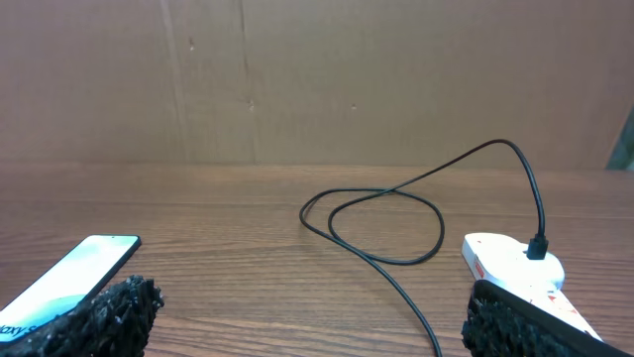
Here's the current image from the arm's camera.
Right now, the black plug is 11.3 inches from the gripper tips.
